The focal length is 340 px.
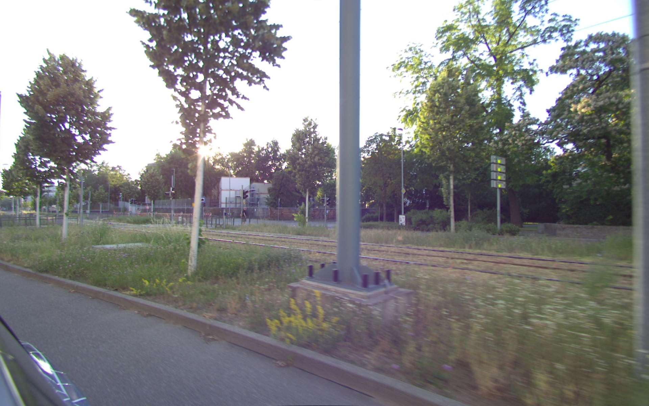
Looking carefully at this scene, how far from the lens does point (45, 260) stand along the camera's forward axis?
7.35 meters

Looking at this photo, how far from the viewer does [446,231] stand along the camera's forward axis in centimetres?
2680

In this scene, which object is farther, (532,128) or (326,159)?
(532,128)

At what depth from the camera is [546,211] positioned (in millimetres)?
49737

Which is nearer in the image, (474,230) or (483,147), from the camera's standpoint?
(474,230)

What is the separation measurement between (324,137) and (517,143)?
46.4 feet

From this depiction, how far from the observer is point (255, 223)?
82.2ft

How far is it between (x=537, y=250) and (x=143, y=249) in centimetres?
1149

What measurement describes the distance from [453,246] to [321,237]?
6.99 meters

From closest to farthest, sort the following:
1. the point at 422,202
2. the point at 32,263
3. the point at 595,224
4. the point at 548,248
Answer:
1. the point at 32,263
2. the point at 548,248
3. the point at 595,224
4. the point at 422,202

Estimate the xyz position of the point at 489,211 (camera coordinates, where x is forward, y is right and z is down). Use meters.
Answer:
(26.64, 13.41, 0.78)

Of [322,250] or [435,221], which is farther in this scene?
[435,221]

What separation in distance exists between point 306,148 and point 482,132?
10.4 m

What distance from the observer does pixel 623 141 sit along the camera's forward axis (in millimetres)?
20665

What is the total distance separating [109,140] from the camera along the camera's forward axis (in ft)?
42.3

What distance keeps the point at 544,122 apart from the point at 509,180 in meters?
4.69

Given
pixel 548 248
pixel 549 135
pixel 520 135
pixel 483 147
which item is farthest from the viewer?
pixel 520 135

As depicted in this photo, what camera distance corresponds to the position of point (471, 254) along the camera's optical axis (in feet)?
32.7

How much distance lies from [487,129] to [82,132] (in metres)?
16.3

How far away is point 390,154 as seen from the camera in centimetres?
3174

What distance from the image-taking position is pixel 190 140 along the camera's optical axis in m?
6.55

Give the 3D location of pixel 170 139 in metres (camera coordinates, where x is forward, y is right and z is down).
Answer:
(6.59, -2.91, -1.19)

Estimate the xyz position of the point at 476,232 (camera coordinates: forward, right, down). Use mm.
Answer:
(13099, 6103, 1177)
